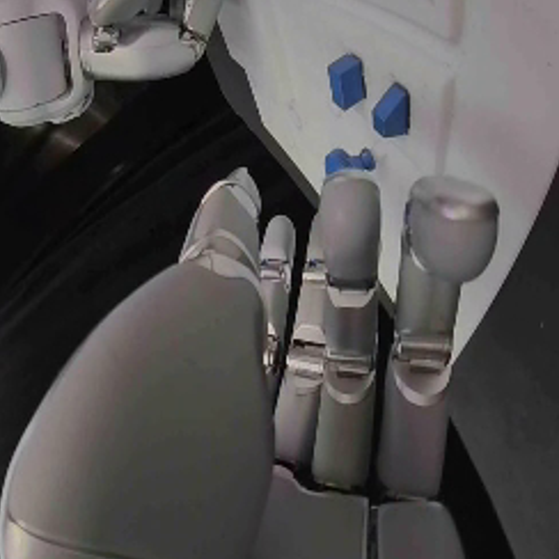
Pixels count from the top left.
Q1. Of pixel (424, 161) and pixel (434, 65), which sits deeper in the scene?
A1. Pixel (424, 161).

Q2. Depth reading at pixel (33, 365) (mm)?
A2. Around 850 mm.

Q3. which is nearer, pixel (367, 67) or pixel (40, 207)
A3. Pixel (367, 67).

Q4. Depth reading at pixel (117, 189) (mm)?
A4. Around 984 mm.

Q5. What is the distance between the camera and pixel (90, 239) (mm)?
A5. Around 947 mm.

